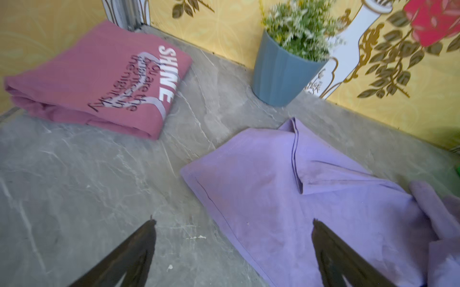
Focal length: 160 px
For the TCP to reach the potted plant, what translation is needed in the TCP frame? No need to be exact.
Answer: Looks like 12 cm to the right, 10 cm up and 27 cm forward.
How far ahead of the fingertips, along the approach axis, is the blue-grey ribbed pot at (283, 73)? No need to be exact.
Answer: 26 cm from the fingertips.
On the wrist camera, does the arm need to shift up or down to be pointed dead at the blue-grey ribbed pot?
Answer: It's up.
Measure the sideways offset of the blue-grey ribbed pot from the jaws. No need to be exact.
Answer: About 10 cm to the right, I think.
